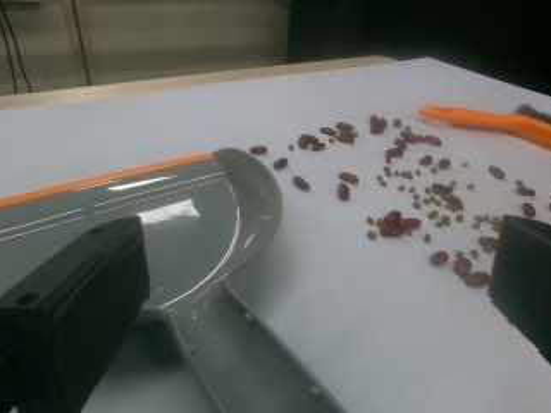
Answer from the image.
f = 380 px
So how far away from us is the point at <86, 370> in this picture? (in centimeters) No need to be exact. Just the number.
6
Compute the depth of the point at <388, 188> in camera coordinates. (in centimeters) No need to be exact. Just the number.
28
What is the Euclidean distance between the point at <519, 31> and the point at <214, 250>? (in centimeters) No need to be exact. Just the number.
97
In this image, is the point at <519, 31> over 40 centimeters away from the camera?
yes
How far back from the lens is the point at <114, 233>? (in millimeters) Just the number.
79
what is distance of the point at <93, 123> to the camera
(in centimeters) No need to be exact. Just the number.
32
